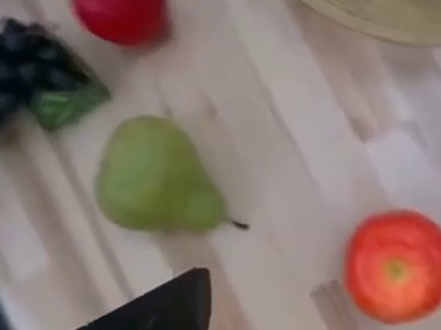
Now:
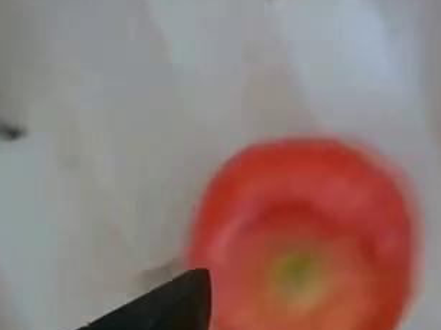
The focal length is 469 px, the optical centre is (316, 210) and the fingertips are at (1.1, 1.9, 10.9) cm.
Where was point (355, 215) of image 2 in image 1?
[418, 241]
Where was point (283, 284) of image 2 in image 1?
[390, 276]
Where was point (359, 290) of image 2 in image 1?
[425, 275]
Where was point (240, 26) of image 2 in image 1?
[349, 161]
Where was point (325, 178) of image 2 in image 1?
[406, 228]
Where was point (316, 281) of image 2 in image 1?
[405, 273]
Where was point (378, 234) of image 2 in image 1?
[433, 250]
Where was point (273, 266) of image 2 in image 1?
[385, 267]
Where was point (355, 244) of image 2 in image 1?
[419, 253]
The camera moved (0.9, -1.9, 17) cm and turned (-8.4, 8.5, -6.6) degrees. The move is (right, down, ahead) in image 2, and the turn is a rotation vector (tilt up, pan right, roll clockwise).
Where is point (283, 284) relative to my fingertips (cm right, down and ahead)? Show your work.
In image 1: (390, 276)
Lens distortion: small
Without the rotation = (390, 276) rotated by (8.4, -8.5, 6.6) degrees = (315, 210)
Parallax in y = 210 - 284 = -74 px
Pixels from centre = 210 - 210 = 0 px
Depth = (focal length * move down - pixels from centre * move ahead) / parallax = (469 * (-1.9) - 0 * 17) / (-74) = (-891.1 - 0) / (-74) = -891.1 / (-74) = 12.0 cm
Right of the camera = (x - centre x) * depth / focal length = (283 - 316) * 12.0 / 469 = -0.8 cm
Down from the camera = (y - centre y) * depth / focal length = (284 - 210) * 12.0 / 469 = 1.9 cm
Offset = (right, down, depth) - fingertips = (-0.8, 1.9, 12.0) - (1.1, 1.9, 10.9) = (-1.9, 0.0, 1.1) cm
Between the fingers? maybe
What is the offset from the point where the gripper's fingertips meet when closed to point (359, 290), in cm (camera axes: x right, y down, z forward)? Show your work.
In image 1: (425, 275)
Lens distortion: small
Without the rotation = (425, 275) rotated by (8.4, -8.5, 6.6) degrees = (349, 213)
Parallax in y = 213 - 290 = -77 px
Pixels from centre = 213 - 210 = 3 px
Depth = (focal length * move down - pixels from centre * move ahead) / parallax = (469 * (-1.9) - 3 * 17) / (-77) = (-891.1 - 51) / (-77) = -942.1 / (-77) = 12.2 cm
Right of the camera = (x - centre x) * depth / focal length = (359 - 316) * 12.2 / 469 = 1.1 cm
Down from the camera = (y - centre y) * depth / focal length = (290 - 210) * 12.2 / 469 = 2.1 cm
Offset = (right, down, depth) - fingertips = (1.1, 2.1, 12.2) - (1.1, 1.9, 10.9) = (0.0, 0.2, 1.3) cm
Between the fingers? maybe
